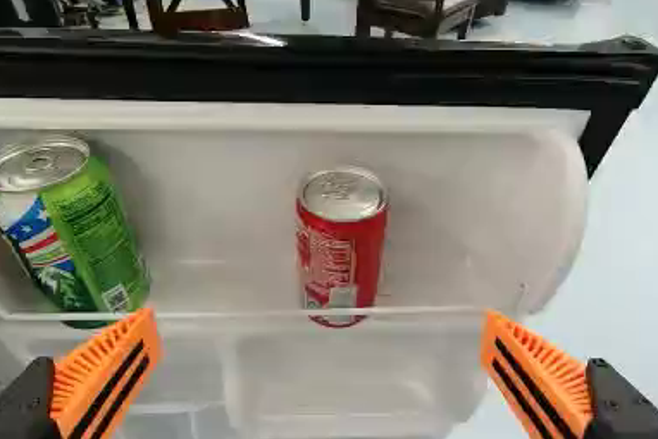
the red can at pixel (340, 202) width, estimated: 5.0 cm
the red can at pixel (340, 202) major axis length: 9.0 cm
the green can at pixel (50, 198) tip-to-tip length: 10.8 cm
